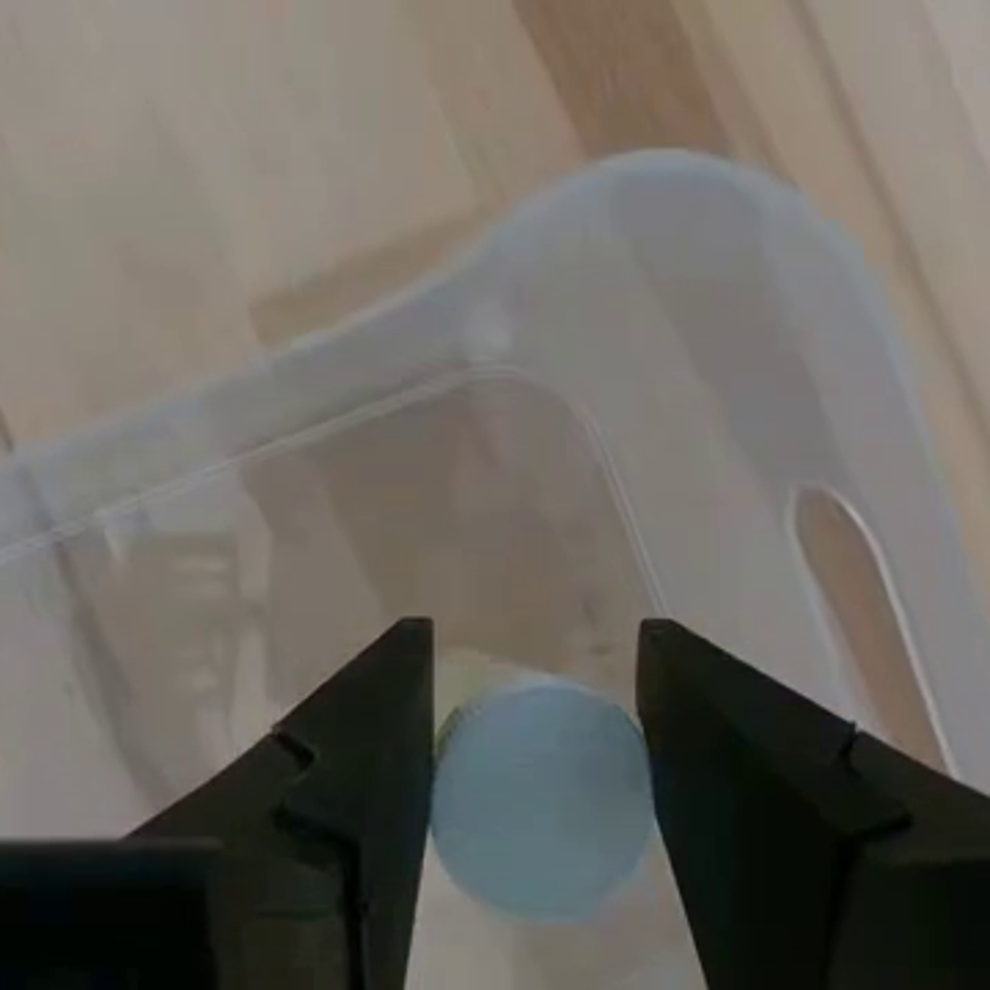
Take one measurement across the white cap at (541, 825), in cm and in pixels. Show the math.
Real span ≈ 2.7 cm
Opposite edges: (537, 922), (548, 675)
Span in pixels = sqrt((548 - 537)^2 + (922 - 675)^2) = 247 px
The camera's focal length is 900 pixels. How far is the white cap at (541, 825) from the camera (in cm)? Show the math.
Distance = focal length * real span / span in pixels = 900 * 2.7 / 247 = 9.8 cm
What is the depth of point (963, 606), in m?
0.17
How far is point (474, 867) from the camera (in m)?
0.10
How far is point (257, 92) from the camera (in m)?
0.15
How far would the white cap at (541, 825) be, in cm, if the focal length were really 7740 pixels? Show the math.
Distance = focal length * real span / span in pixels = 7740 * 2.7 / 247 = 84.6 cm
